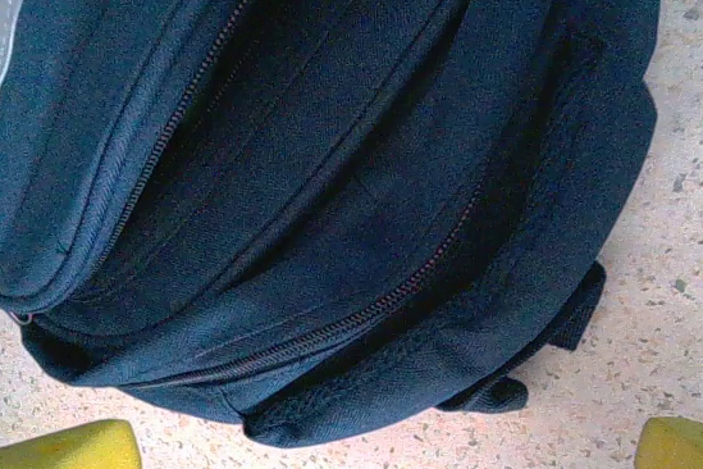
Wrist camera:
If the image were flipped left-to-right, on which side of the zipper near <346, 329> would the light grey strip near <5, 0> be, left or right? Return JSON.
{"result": "right"}

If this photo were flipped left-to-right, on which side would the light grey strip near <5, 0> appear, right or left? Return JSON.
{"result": "right"}

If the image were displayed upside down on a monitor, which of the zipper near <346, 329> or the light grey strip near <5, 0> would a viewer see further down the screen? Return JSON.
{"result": "the light grey strip"}

